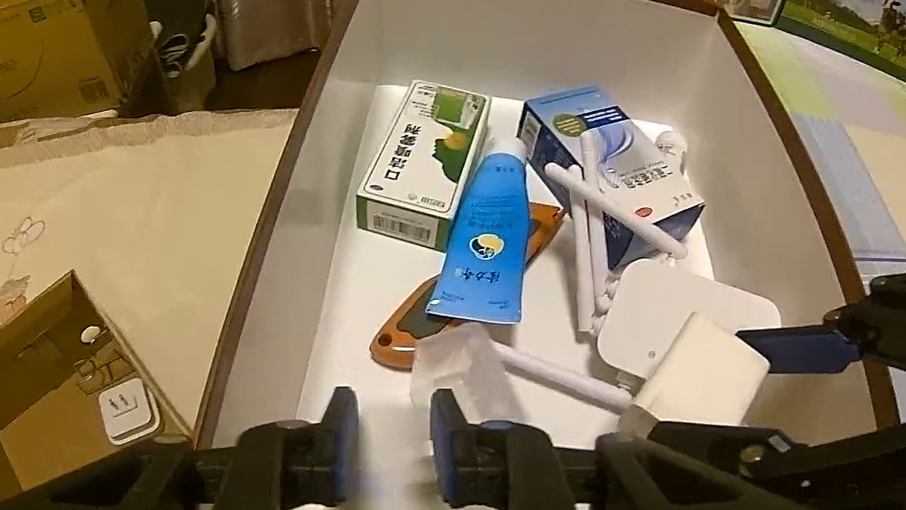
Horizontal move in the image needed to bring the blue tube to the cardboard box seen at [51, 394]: left.
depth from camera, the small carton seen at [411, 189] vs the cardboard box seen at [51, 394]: closer
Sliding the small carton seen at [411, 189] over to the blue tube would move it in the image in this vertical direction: down.
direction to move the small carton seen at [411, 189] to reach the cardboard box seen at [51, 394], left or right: left
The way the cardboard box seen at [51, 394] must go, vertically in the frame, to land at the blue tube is up.
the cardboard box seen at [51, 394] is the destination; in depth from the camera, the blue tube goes farther
